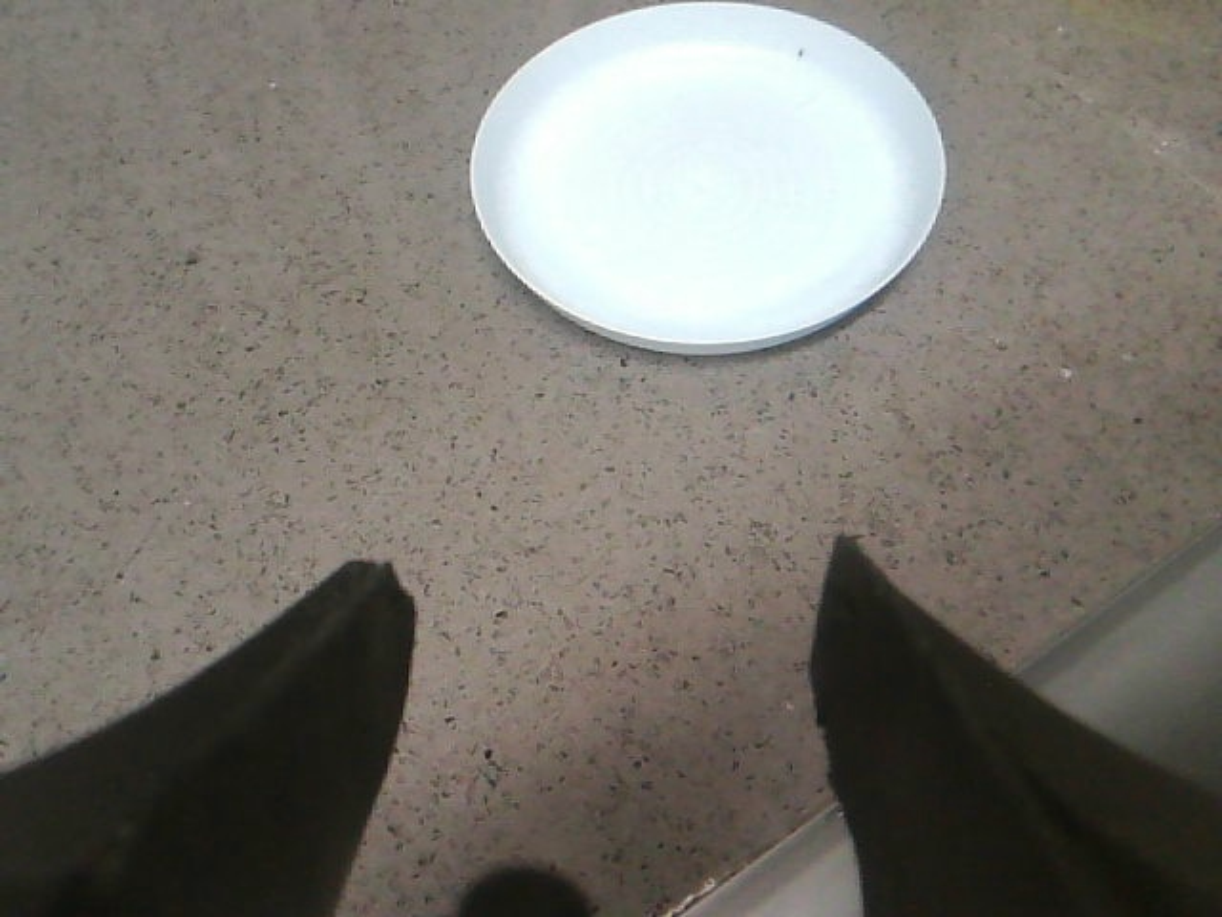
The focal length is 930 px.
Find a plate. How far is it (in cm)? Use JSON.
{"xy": [707, 176], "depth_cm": 38.4}
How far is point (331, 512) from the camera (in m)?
0.319
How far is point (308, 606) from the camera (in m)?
0.100
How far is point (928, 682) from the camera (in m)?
0.089
